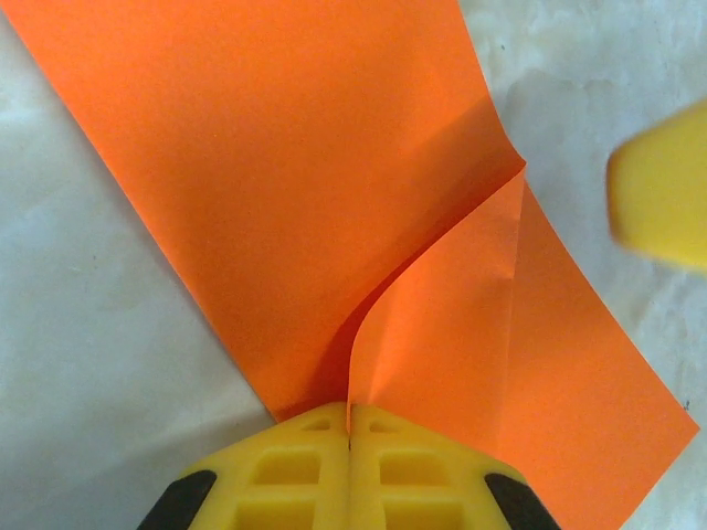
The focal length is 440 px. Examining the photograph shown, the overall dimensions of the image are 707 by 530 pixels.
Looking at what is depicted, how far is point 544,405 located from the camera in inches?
5.00

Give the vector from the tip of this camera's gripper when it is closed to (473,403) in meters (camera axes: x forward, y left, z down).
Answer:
(0.018, -0.032, 0.001)

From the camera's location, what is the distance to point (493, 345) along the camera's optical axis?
0.12 metres

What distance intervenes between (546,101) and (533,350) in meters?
0.08

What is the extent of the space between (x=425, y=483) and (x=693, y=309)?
0.553 feet

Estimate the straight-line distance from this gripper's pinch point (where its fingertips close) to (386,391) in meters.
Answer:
0.01

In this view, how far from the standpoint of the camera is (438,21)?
0.374 feet

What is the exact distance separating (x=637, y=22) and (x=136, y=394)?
21.3cm

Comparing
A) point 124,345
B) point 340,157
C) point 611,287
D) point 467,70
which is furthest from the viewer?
point 611,287

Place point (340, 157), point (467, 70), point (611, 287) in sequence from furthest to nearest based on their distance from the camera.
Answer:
point (611, 287), point (467, 70), point (340, 157)

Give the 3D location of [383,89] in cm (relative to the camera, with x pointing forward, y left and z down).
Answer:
(10.3, -0.9, -4.3)

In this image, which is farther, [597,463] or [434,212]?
[597,463]

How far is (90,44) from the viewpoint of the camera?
0.07 metres

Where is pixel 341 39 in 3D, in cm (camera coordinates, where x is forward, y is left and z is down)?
(9.9, 0.1, -5.3)

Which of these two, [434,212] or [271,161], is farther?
[434,212]

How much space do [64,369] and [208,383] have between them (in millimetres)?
24

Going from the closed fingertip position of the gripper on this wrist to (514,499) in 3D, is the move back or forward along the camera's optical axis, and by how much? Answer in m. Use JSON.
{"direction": "back", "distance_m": 0.036}

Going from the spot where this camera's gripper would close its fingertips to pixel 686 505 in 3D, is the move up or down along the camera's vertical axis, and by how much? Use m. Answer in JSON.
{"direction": "down", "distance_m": 0.057}

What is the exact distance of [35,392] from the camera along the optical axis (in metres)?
0.07

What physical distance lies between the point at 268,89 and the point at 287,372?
0.06 metres

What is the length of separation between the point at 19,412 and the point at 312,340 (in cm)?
5.1

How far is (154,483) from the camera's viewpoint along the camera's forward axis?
0.254 feet

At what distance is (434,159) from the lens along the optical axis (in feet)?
0.36

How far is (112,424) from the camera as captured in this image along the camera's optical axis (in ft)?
0.25

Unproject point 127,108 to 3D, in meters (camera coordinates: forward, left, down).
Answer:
(0.077, 0.039, -0.029)

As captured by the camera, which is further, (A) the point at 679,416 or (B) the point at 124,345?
(A) the point at 679,416

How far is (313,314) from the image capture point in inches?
3.65
